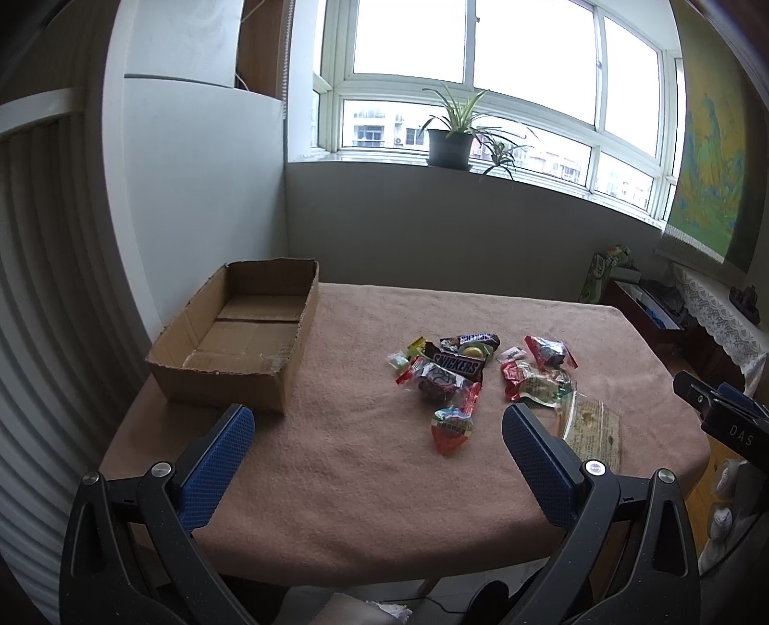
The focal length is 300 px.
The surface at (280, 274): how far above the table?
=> about 0.038 m
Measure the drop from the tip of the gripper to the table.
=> about 0.143 m
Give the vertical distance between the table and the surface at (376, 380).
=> about 0.000 m
